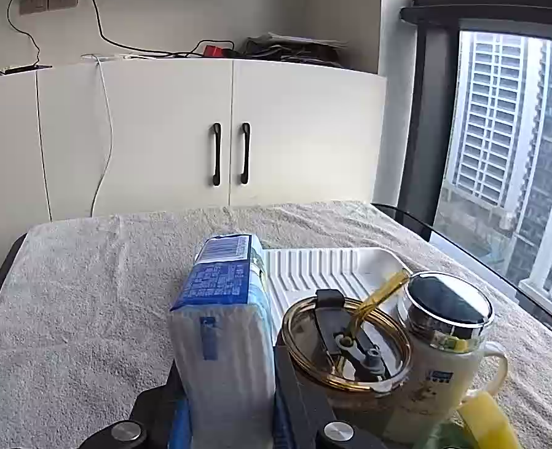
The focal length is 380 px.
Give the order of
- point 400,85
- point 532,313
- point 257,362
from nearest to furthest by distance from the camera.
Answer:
point 257,362 < point 532,313 < point 400,85

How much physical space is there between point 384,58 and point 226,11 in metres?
0.509

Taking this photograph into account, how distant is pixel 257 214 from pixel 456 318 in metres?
0.510

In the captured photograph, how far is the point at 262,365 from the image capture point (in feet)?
0.290

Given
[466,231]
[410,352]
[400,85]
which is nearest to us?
[410,352]

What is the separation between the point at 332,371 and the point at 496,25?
0.816 m

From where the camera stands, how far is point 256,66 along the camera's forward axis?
0.736 meters

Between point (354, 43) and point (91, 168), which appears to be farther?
point (354, 43)

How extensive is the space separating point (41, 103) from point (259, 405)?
2.361ft

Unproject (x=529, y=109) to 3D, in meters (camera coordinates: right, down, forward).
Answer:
(0.665, -0.310, 0.794)

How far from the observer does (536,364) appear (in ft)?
1.151

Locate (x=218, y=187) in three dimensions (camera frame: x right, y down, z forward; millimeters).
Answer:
(-121, -80, 799)

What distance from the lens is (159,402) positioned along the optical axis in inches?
3.26

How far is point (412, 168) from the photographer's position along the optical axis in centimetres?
90.8

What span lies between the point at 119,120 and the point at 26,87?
202mm

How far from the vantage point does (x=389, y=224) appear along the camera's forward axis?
719 millimetres

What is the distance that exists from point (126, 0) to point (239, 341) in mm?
1144

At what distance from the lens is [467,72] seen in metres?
0.835

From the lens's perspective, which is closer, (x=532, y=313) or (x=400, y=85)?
(x=532, y=313)

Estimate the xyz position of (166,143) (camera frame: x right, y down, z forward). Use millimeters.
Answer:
(-213, -164, 722)

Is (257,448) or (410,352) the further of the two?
(410,352)

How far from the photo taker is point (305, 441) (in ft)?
0.234

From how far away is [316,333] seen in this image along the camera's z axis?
0.226m
